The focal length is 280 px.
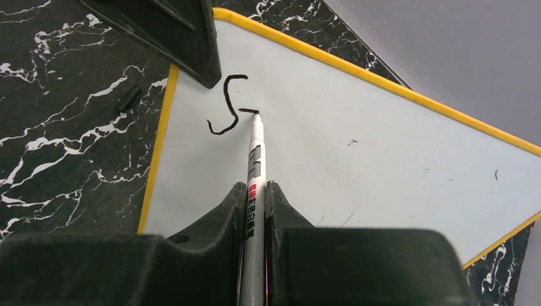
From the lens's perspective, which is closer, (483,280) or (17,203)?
(17,203)

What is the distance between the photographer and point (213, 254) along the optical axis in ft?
0.195

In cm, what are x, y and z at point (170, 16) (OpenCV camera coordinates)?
(-5.3, -7.3, 14.3)

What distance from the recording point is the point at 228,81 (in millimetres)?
178

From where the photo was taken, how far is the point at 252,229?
11.6 centimetres

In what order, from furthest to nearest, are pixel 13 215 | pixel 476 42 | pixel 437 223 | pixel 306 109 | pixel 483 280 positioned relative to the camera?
pixel 483 280 > pixel 476 42 > pixel 13 215 > pixel 437 223 > pixel 306 109

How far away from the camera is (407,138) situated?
0.673 feet

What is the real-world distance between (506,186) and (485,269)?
391 millimetres

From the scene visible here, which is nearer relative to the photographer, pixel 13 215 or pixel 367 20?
pixel 13 215

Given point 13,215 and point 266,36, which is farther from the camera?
point 13,215

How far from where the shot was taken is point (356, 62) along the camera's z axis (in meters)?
0.532

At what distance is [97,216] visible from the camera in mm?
312

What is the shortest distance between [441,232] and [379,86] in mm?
174

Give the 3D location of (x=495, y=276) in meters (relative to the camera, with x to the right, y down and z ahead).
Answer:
(0.425, 0.229, 0.518)

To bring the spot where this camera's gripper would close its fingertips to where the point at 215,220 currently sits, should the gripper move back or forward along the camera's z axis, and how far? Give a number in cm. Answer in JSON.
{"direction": "back", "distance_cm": 5.6}

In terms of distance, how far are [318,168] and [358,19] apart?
1.488 ft

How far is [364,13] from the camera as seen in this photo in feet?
1.766

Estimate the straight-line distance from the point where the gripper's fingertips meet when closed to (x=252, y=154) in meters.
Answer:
0.021

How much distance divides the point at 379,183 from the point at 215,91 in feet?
0.497

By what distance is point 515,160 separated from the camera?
219mm

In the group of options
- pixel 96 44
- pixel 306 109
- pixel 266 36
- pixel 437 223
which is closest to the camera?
pixel 266 36

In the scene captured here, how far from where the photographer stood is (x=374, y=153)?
0.213 metres

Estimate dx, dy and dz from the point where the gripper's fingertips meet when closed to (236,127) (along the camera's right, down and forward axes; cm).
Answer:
(-1.7, -3.8, 4.9)

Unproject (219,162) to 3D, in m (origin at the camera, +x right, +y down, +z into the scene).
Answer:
(-0.041, 0.005, 0.217)

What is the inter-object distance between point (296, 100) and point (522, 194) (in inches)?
8.73

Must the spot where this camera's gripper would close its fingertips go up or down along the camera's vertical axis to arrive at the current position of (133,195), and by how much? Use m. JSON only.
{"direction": "down", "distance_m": 0.030}

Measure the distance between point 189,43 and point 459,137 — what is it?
200 mm
